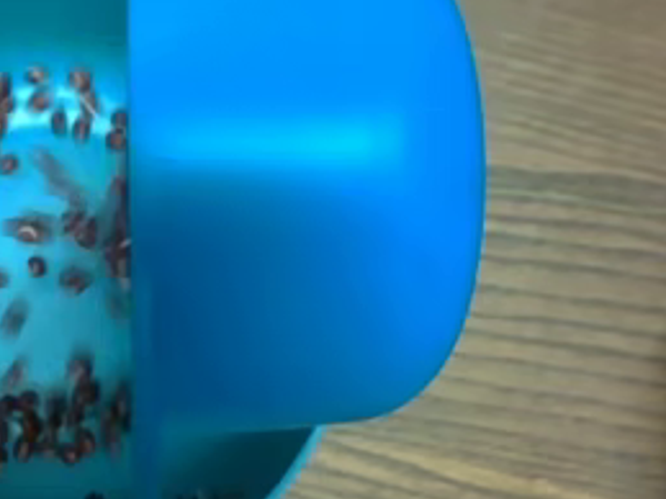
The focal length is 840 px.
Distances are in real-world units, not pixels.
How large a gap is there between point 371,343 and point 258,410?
0.02m

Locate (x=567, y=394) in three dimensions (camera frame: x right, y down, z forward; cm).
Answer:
(8.5, 5.4, 33.2)

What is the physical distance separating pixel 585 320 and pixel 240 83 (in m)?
0.27

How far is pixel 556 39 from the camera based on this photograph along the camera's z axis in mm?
341

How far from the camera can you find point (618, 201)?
1.122 ft

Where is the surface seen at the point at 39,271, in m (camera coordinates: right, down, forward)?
(-0.090, 0.007, 0.246)

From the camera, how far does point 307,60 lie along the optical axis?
99 mm

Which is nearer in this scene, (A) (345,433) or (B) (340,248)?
(B) (340,248)

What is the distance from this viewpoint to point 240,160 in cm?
9.5

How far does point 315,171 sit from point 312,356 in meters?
0.02

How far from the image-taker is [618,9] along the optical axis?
348 millimetres

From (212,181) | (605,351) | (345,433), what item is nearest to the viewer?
(212,181)

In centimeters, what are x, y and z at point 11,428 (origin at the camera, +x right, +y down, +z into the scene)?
(-9.6, 5.4, 23.9)

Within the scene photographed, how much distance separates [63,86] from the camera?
0.822 feet

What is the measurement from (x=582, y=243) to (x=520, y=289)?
1.18 inches

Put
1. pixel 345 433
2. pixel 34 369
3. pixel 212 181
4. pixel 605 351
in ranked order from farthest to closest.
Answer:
pixel 605 351, pixel 345 433, pixel 34 369, pixel 212 181

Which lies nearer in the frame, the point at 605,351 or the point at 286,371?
the point at 286,371

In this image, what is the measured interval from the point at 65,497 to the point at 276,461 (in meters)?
0.07

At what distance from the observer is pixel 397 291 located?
0.337ft

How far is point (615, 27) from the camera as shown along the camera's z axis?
347mm

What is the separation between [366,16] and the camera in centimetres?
10.2

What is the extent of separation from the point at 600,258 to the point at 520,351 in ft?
0.15
